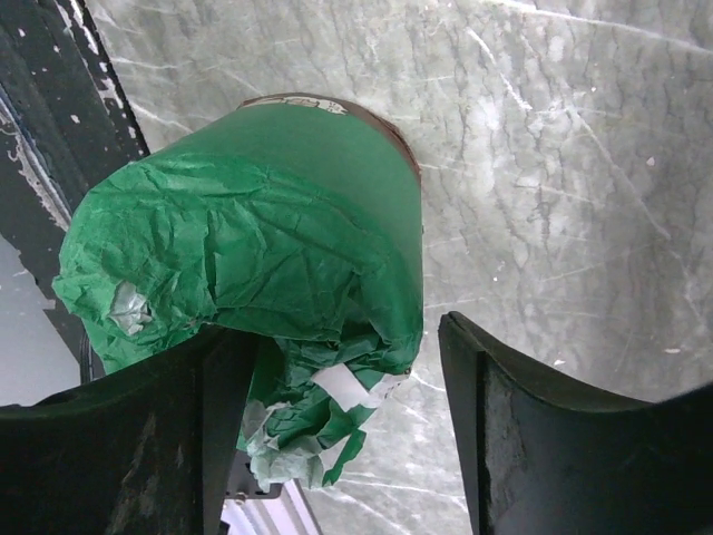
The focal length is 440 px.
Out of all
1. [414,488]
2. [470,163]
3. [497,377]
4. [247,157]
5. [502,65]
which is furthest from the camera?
[414,488]

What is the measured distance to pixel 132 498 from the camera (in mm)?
68

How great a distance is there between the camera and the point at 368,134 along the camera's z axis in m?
0.179

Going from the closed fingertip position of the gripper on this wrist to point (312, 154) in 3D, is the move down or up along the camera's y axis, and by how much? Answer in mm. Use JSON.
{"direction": "up", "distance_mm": 50}

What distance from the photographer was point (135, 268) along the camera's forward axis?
9.2 cm

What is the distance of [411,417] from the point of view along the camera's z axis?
0.322 metres

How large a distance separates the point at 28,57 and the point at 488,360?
253mm

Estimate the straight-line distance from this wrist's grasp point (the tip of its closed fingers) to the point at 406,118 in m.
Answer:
0.109

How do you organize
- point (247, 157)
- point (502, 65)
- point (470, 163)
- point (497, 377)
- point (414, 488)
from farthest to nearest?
point (414, 488) → point (470, 163) → point (502, 65) → point (247, 157) → point (497, 377)

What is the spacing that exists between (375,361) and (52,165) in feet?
0.728

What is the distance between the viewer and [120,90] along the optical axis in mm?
217

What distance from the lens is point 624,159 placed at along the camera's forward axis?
21.1 cm

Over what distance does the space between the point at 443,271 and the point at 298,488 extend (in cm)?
25.8

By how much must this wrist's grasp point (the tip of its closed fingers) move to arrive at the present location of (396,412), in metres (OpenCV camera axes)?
(0.026, 0.092, 0.171)

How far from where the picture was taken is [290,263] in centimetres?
10.3

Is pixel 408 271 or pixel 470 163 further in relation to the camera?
pixel 470 163

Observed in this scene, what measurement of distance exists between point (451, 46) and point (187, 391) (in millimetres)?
177

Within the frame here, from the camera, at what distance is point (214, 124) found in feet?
0.508

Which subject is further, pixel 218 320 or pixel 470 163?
pixel 470 163

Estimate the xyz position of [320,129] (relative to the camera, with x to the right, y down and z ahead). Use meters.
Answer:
(-0.016, -0.048, 0.156)

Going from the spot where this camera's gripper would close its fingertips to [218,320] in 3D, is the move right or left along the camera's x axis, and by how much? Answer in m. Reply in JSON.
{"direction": "left", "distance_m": 0.030}

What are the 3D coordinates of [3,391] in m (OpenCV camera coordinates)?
(-0.294, 0.104, 0.353)

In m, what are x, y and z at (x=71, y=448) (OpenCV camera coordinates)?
(-0.035, 0.022, 0.052)

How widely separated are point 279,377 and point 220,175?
6.1cm

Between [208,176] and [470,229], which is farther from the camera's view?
[470,229]

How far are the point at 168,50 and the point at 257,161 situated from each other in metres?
0.131

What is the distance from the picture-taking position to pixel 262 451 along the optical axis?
145mm
